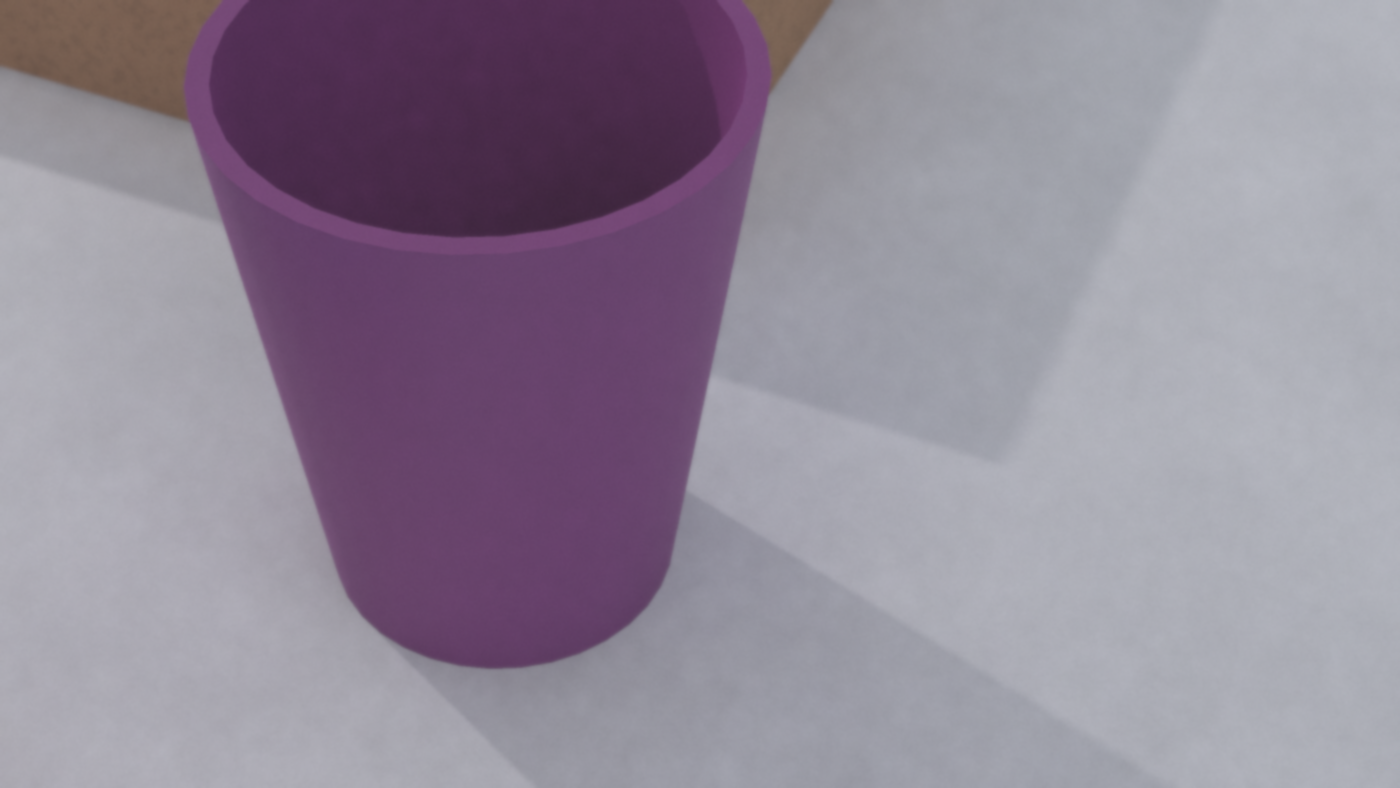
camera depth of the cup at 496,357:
273 millimeters
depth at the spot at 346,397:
285 millimeters
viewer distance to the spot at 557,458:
290 millimeters
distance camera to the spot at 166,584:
335 millimeters
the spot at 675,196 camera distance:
267 millimeters
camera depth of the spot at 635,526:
312 millimeters
